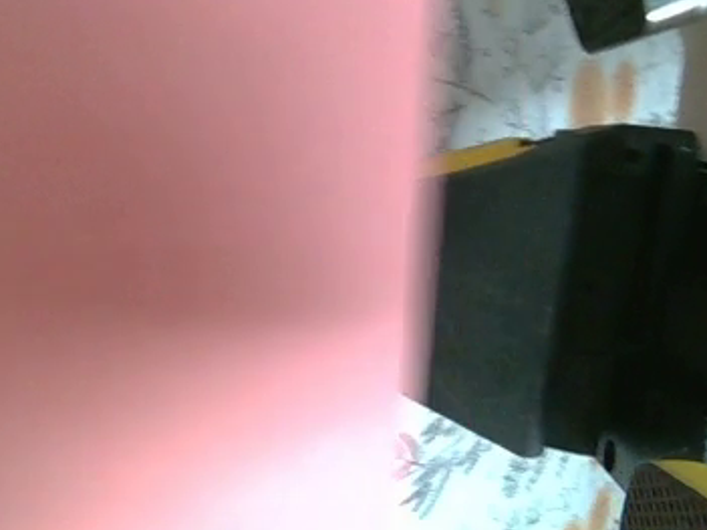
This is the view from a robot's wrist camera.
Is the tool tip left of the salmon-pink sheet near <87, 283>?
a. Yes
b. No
b
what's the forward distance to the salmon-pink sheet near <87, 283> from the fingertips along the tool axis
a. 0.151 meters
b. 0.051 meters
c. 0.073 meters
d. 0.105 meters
b
